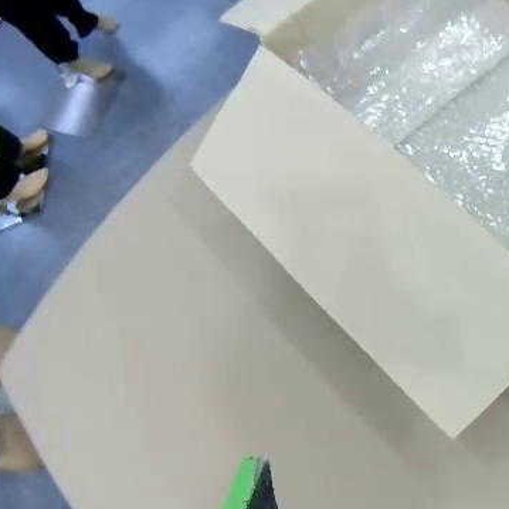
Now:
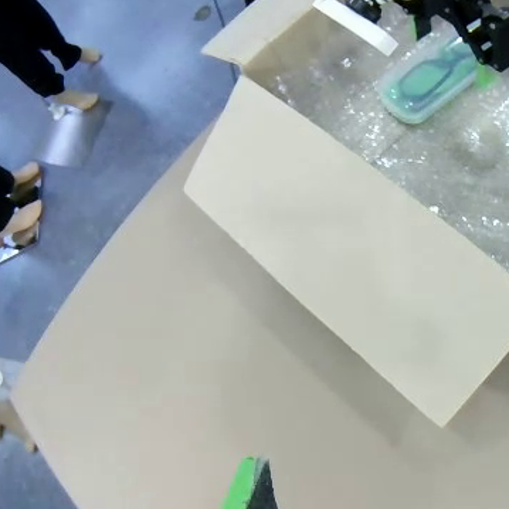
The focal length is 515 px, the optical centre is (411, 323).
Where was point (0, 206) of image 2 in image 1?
[6, 172]
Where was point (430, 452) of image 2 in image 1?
[436, 462]
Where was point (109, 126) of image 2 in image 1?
[122, 97]
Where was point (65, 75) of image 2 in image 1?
[80, 43]
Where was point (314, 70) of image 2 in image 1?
[338, 46]
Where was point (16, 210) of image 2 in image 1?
[21, 177]
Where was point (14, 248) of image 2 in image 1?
[17, 216]
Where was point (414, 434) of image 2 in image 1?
[421, 442]
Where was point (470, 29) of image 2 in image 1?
moved
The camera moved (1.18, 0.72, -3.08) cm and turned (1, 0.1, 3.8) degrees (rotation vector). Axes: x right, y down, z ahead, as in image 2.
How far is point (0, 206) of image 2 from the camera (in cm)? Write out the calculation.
Match in image 1: (6, 172)
Lens distortion: too large to triangulate
Estimated depth ≈ 136.5 cm
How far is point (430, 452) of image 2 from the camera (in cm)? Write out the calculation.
Match in image 1: (436, 462)
Lens distortion: small
With the camera's turn undone = (436, 462) rotated by (-1, -0.1, -3.8) degrees = (445, 470)
Parallax in y = 470 − 452 = 18 px
Pixels from centre = 470 − 323 = 147 px
Depth = (focal length × move down − pixels from centre × move ahead) / parallax = (515 × 0.72 − 147 × (-3.08)) / 18 = (370.8 − (-452.76)) / 18 = 823.56 / 18 = 45.8 cm
